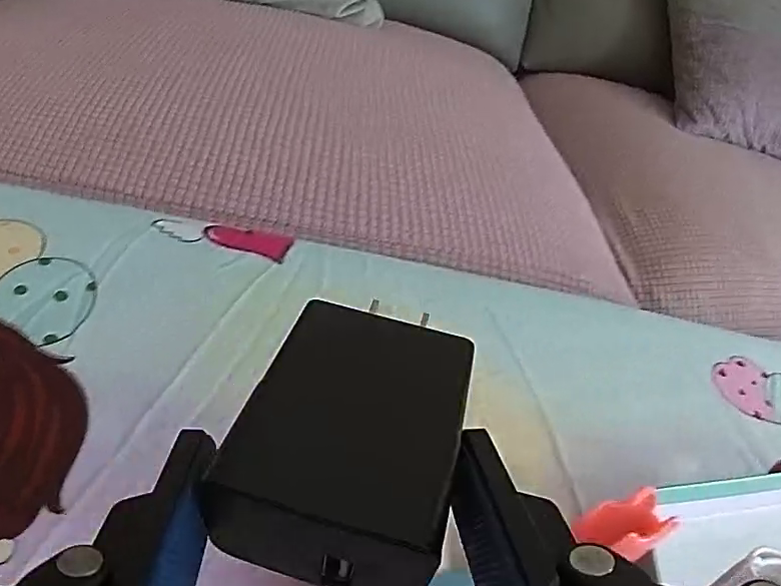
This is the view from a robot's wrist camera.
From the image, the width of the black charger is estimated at 3.9 centimeters.
